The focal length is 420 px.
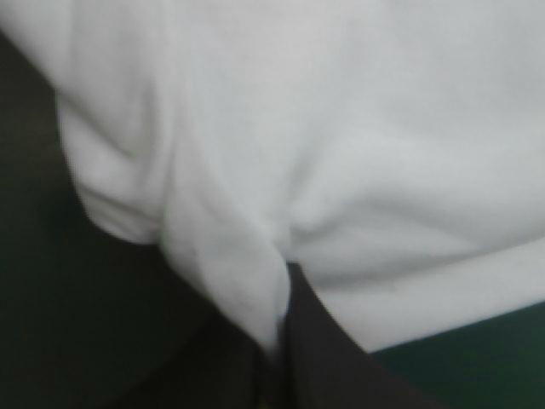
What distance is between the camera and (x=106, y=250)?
104 mm

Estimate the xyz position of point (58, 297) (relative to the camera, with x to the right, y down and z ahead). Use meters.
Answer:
(-0.053, 0.029, 0.108)

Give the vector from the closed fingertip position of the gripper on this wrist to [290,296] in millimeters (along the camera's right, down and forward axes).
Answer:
(3, -6, -24)

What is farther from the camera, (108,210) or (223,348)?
(108,210)

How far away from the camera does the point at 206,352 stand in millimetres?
74

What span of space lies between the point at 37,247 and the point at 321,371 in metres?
0.074

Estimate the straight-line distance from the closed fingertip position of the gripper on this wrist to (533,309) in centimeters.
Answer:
7.5

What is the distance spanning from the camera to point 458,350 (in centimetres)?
12.6

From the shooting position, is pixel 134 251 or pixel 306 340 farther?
pixel 134 251

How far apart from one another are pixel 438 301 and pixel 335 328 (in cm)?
5.0

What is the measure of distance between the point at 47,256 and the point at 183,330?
40 mm

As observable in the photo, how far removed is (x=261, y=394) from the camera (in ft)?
0.304

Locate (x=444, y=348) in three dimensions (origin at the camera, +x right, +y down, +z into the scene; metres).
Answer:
(0.052, 0.049, 0.125)

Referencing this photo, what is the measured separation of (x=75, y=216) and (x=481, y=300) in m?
0.111

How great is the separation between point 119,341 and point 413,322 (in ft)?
0.265

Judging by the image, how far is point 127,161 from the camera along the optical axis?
9.8cm

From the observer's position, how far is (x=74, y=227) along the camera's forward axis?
102 mm

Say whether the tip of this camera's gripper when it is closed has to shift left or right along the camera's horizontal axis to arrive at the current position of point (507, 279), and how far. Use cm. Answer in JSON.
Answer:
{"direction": "right", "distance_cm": 6.6}

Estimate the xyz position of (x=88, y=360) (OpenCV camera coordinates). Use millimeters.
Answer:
(-49, 48, 116)

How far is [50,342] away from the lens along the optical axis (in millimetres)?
113

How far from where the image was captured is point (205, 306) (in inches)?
4.42

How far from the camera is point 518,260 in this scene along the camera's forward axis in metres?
0.121

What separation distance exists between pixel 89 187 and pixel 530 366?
0.454 ft

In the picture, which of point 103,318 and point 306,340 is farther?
point 103,318
